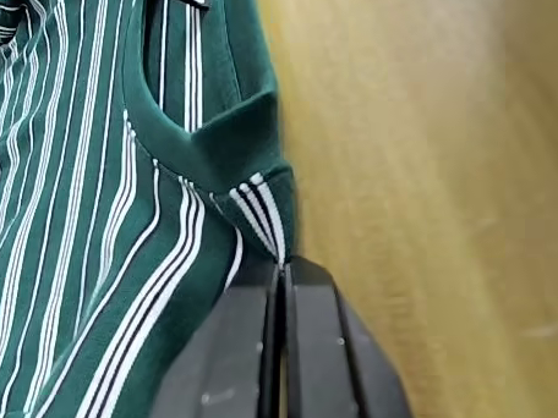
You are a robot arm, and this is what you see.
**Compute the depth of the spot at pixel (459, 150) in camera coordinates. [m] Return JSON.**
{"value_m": 0.099}

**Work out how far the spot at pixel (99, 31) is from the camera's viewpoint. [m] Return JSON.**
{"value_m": 0.241}

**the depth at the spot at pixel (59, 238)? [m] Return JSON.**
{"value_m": 0.182}

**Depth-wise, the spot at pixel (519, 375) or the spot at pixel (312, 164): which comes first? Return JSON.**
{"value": "spot at pixel (519, 375)"}

